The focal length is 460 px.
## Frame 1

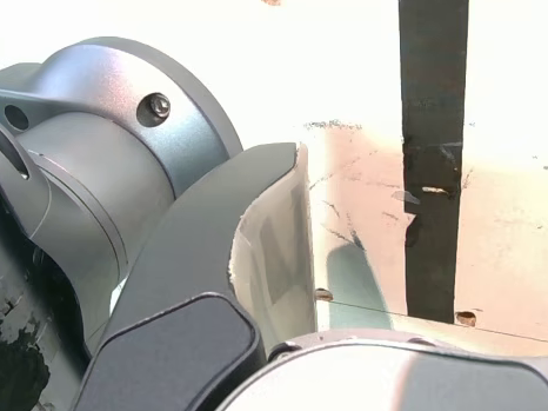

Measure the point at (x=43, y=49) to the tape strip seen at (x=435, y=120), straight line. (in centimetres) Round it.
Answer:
A straight line from the point at (x=43, y=49) to the tape strip seen at (x=435, y=120) would be 17 cm long.
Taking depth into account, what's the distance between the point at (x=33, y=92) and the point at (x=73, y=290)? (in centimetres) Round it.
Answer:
The direct distance between the point at (x=33, y=92) and the point at (x=73, y=290) works out to 8 cm.
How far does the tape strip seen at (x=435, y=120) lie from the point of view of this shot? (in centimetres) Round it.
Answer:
The tape strip seen at (x=435, y=120) sits 15 cm from the camera.
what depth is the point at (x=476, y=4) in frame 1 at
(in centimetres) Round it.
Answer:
Looking through the camera, the point at (x=476, y=4) in frame 1 is about 13 cm away.
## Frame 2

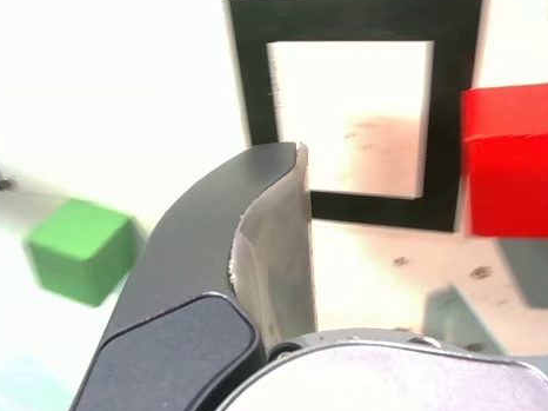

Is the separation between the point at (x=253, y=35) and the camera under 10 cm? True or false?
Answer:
False
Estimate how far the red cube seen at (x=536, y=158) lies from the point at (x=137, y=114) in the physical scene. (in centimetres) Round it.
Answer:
The Euclidean distance from the point at (x=137, y=114) to the red cube seen at (x=536, y=158) measures 17 cm.
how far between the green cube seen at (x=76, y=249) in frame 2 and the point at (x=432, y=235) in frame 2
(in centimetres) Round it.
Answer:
From the green cube seen at (x=76, y=249) in frame 2 to the point at (x=432, y=235) in frame 2 it is 18 cm.
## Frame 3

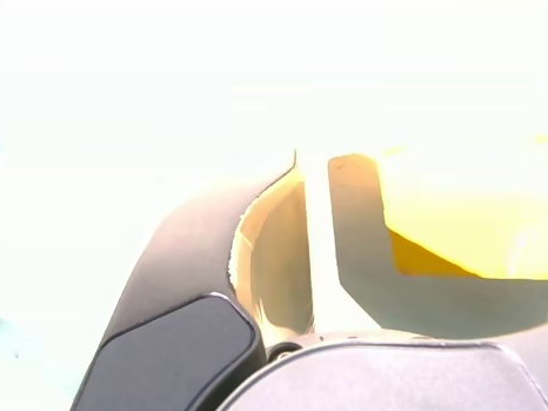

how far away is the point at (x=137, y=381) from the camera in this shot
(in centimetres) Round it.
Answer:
The scene depth at the point at (x=137, y=381) is 7 cm.
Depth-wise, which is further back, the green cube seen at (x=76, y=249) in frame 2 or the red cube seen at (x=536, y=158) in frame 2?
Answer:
Seen from the camera, of the green cube seen at (x=76, y=249) in frame 2 and the red cube seen at (x=536, y=158) in frame 2 the further one is the green cube.
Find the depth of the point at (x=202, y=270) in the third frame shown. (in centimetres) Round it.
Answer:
The point at (x=202, y=270) in the third frame shown sits 8 cm from the camera.
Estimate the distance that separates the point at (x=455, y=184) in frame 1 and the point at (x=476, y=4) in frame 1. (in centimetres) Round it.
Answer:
The distance of the point at (x=455, y=184) in frame 1 from the point at (x=476, y=4) in frame 1 is about 6 cm.
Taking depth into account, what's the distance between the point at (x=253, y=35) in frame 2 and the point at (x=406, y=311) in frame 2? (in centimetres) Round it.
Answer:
As the crow flies, the point at (x=253, y=35) in frame 2 to the point at (x=406, y=311) in frame 2 is 16 cm.
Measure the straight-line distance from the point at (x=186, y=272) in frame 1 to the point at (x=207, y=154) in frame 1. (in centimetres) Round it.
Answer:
The point at (x=186, y=272) in frame 1 and the point at (x=207, y=154) in frame 1 sit about 10 cm from each other.
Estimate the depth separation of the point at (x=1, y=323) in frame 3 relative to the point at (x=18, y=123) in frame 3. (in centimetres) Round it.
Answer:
The difference in camera distance, the point at (x=1, y=323) in frame 3 minus the point at (x=18, y=123) in frame 3, is 13 cm.
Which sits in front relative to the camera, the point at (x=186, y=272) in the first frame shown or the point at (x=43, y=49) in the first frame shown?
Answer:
Checking the point at (x=186, y=272) in the first frame shown against the point at (x=43, y=49) in the first frame shown, the one with less depth is the point at (x=186, y=272) in the first frame shown.
